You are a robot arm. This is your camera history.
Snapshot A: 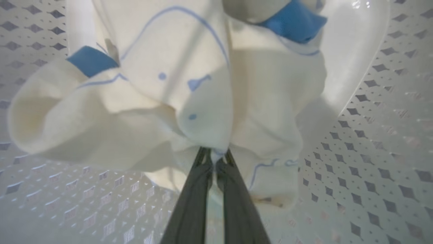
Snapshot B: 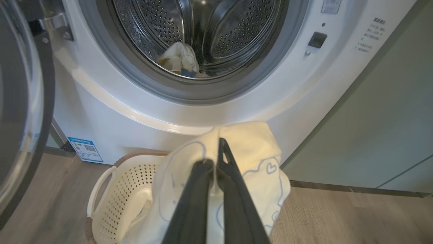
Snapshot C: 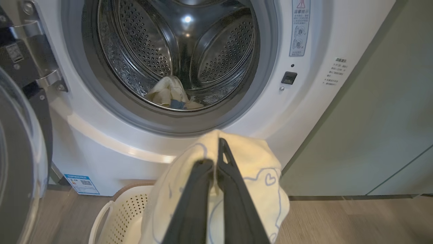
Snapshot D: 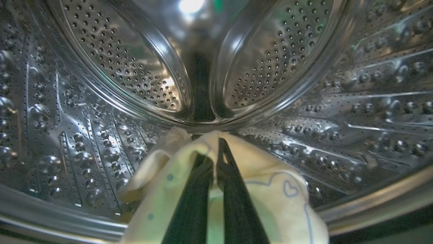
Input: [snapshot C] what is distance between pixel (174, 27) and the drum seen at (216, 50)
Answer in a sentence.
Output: They're about 168 millimetres apart.
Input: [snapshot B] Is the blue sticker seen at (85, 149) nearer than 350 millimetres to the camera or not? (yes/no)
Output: No
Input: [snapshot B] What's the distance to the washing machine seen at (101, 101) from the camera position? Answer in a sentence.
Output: It's 332 millimetres away.
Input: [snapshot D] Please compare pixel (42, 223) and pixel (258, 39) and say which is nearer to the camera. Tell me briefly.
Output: pixel (42, 223)
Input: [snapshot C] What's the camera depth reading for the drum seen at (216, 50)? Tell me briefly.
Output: Looks like 616 millimetres.
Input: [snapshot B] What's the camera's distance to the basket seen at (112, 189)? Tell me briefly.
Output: Close to 386 millimetres.
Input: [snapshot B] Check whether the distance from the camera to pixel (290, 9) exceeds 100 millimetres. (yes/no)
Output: Yes
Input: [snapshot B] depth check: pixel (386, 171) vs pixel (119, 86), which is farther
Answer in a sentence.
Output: The farther one is pixel (386, 171).
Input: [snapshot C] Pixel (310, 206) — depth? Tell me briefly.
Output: Roughly 631 millimetres.
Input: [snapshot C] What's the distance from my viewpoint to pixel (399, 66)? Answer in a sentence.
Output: That's 269 millimetres.
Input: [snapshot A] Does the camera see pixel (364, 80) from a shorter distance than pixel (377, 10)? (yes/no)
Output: No
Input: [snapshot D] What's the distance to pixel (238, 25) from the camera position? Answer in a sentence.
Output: Its depth is about 280 millimetres.
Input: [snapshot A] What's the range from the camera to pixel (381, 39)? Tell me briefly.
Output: Maybe 137 millimetres.
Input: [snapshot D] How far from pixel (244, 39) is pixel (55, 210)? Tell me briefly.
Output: roughly 338 millimetres
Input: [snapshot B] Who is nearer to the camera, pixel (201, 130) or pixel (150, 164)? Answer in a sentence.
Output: That would be pixel (201, 130).
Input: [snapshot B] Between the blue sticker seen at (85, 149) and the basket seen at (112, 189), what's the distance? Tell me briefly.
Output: approx 163 millimetres
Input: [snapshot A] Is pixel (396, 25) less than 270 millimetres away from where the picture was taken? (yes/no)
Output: Yes
